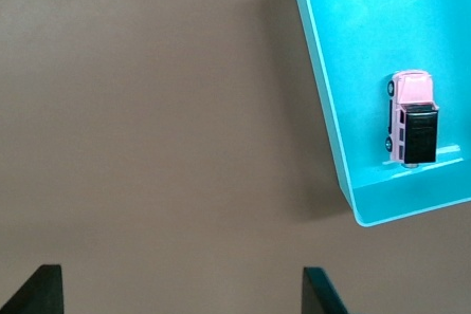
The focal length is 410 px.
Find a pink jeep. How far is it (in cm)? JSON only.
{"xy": [414, 110], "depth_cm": 53.8}
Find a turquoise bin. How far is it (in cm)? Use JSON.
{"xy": [435, 1], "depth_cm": 55.3}
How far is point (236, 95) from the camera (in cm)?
58.3
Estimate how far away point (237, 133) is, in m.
0.59
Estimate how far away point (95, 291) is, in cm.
64.5
